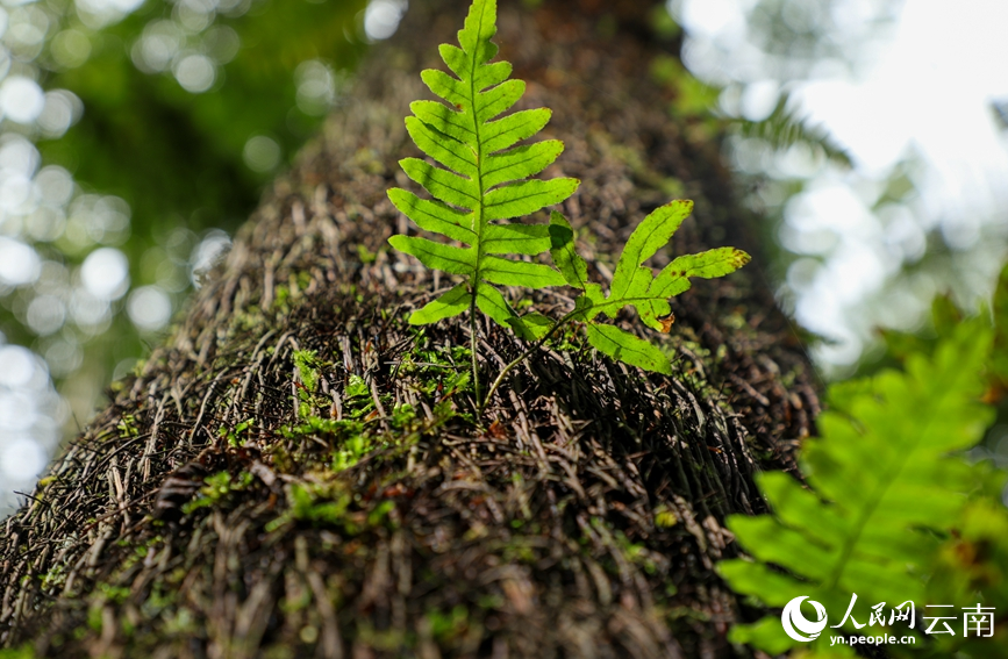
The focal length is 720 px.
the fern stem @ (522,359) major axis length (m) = 0.049
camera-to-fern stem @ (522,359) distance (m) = 0.251
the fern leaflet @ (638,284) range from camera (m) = 0.249
